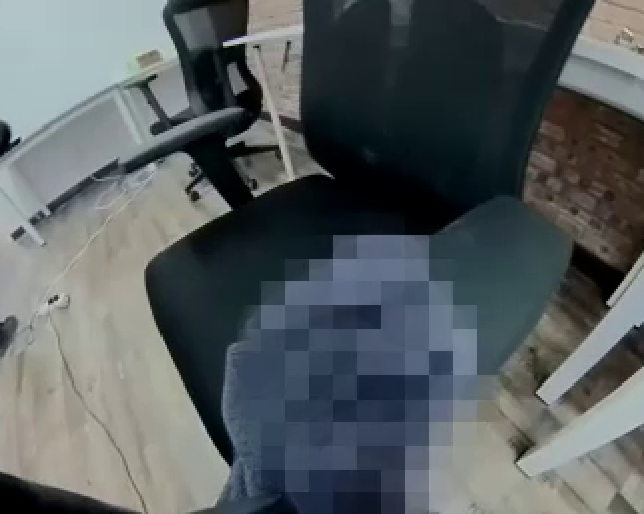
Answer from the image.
Under 28 centimetres from the camera, the seat at pixel [229, 278]? Reply YES or NO.
NO
Is the surface at [494, 494] further away from the camera than the surface at [155, 426]? Reply YES or NO.
NO
Straight-line distance, the surface at [273, 243] to the seat at pixel [229, 278]? Tell me briefly.
Close to 9.7 centimetres.
In this picture, how far from the camera is the surface at [500, 464]? Tell me briefly.
Roughly 55.3 centimetres from the viewpoint.
Which object has the greater depth, the surface at [273, 243] or the surface at [428, 101]? Answer in a sentence.
The surface at [273, 243] is further away.
If you measured from the camera, would the surface at [145, 374] or the surface at [540, 276] be closer? Answer in a sentence.
Pretty sure it's the surface at [540, 276].
What is the true 3D distance from the surface at [540, 276] to the surface at [494, 494]? Answer in a sentence.
It's about 67.7 centimetres.
What distance is there between the surface at [145, 374] and the surface at [500, 464]? Answer in a sentence.
I'd say 114.0 centimetres.
